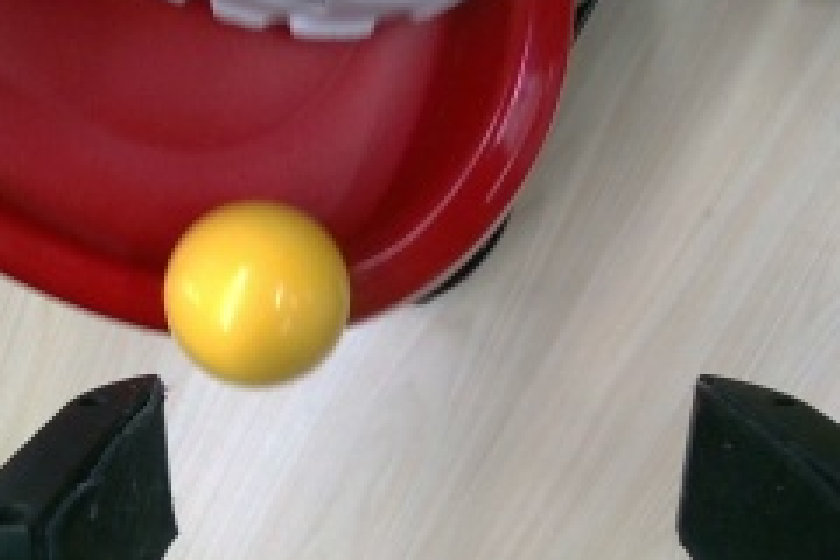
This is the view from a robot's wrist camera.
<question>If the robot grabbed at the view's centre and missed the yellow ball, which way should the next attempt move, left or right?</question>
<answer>left</answer>
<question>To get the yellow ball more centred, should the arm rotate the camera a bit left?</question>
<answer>yes</answer>
